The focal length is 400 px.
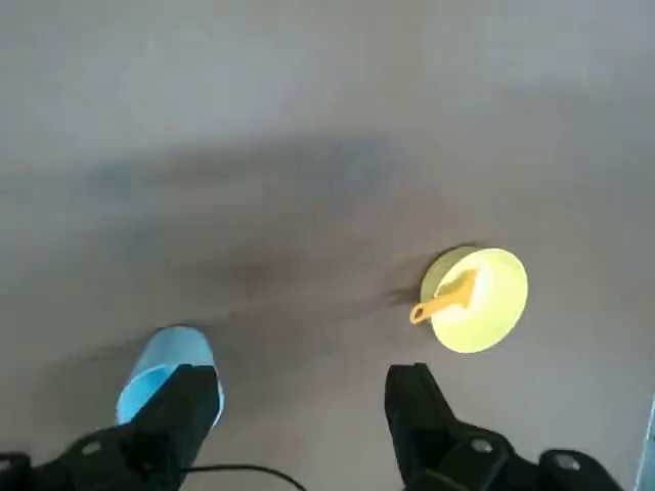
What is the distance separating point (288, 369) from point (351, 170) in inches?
8.57

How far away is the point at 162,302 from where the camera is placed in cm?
35.9

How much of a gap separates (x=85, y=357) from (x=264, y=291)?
0.556ft

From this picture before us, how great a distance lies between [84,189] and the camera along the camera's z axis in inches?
12.40

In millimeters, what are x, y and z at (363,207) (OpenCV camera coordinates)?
(33, -42, 392)

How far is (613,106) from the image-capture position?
0.449 metres

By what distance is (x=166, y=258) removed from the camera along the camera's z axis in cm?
34.9

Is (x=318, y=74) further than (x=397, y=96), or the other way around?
(x=397, y=96)

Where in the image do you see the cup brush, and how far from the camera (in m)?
(445,300), 0.408 m

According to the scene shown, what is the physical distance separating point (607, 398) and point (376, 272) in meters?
0.472

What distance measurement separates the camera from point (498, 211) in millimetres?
442

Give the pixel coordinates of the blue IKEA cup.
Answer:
[163, 369]

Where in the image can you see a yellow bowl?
[481,302]

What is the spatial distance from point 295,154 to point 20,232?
0.754 feet

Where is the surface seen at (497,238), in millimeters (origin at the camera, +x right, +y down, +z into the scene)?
(192, -13, 453)

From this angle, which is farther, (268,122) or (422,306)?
(422,306)

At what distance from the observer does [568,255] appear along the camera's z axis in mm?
494

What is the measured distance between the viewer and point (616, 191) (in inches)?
19.19

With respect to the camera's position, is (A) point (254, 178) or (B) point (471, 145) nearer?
(A) point (254, 178)

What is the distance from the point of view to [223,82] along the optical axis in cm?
32.3
